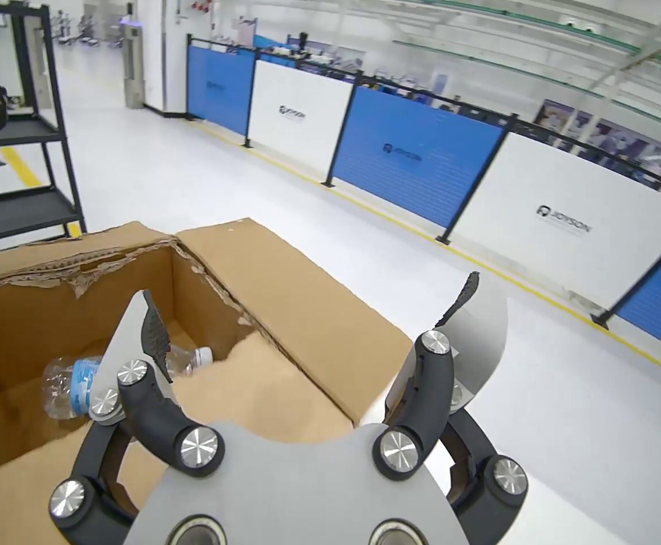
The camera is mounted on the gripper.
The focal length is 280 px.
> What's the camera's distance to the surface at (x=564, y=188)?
It's roughly 2.1 m from the lens.
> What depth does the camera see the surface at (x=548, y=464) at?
The camera is 1.2 m from the surface at (x=548, y=464).
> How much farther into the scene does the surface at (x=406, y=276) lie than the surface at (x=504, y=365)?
My estimate is 0.4 m.
